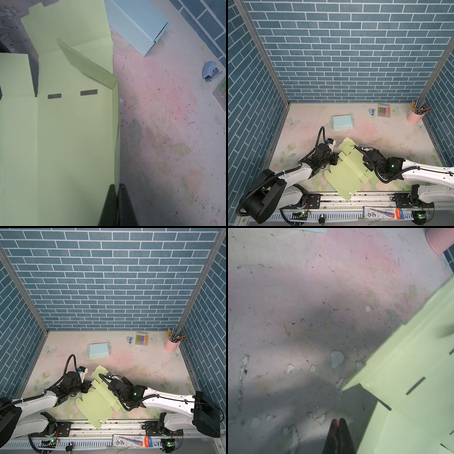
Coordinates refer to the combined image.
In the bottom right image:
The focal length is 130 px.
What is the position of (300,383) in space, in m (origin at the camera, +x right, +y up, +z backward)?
(-0.041, -0.040, -0.123)

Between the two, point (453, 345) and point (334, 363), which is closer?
point (453, 345)

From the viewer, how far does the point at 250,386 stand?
0.10 metres

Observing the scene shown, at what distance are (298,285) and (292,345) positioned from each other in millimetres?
74

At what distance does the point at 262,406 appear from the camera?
0.10 metres

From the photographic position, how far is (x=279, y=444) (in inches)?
3.90

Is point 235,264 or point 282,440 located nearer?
point 282,440

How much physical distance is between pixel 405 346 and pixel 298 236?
0.20 meters

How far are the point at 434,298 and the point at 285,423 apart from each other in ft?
0.45

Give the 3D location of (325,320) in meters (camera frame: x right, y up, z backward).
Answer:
(-0.020, 0.023, -0.163)

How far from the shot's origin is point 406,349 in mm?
84

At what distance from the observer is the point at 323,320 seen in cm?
16.1

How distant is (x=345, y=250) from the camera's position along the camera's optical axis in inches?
8.98

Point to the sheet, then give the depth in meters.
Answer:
(435, 384), 0.114 meters

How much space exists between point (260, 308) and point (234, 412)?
90mm

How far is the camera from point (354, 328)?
18.2 cm

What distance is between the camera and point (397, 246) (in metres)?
0.34

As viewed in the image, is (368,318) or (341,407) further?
(368,318)
